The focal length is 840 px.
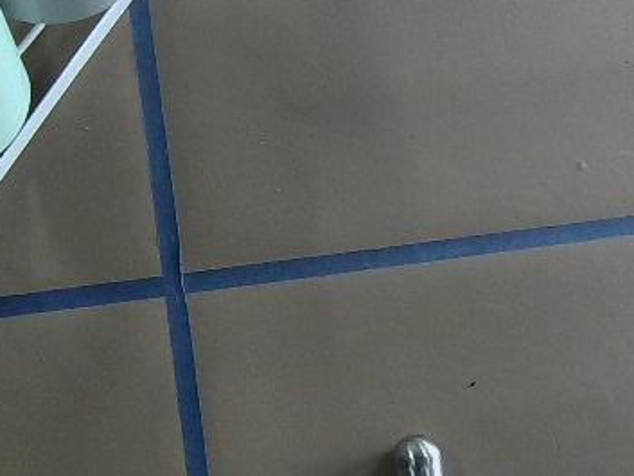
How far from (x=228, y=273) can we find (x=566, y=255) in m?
0.17

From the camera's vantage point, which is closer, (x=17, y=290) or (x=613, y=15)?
(x=17, y=290)

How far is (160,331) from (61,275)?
0.171 ft

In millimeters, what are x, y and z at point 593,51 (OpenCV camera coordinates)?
(138, -94, 415)

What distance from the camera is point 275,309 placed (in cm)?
39.7

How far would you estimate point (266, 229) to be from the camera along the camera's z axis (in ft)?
1.31

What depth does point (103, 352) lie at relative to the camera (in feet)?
1.28

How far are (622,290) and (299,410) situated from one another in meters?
0.17

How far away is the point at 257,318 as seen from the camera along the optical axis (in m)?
0.40

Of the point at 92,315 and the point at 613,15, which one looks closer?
the point at 92,315

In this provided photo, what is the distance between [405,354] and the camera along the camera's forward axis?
0.40 meters

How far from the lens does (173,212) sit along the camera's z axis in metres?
0.40

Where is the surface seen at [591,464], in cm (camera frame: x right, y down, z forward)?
(13.4, 11.1, 40.2)

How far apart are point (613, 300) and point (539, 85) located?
0.11m

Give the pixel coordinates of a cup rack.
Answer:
(29, 135)

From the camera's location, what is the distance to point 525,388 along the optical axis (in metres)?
0.40

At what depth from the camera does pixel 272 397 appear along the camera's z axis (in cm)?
39.4
